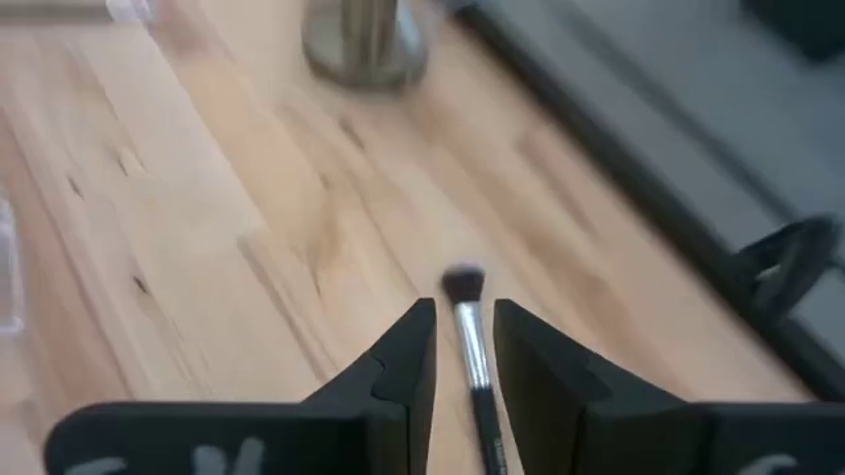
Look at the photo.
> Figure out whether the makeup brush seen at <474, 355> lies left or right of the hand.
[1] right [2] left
1
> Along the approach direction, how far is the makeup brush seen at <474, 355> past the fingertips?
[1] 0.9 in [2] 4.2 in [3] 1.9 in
2
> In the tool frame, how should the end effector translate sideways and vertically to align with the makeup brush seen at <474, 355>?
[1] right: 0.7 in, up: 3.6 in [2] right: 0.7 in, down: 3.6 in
2
